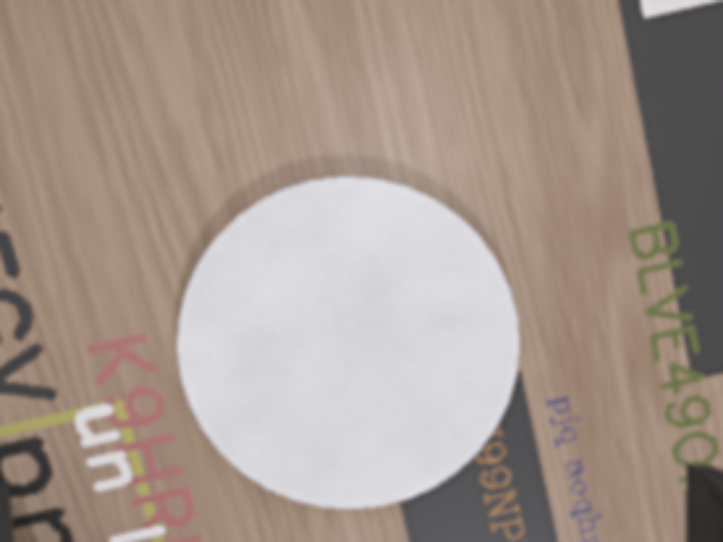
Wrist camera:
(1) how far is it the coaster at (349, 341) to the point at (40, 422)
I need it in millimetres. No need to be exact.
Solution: 88 mm.
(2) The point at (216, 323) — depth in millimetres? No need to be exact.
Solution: 228 mm.
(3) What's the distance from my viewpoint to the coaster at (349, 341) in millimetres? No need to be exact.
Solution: 228 mm.
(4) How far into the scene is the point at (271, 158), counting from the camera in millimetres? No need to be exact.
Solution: 223 mm.
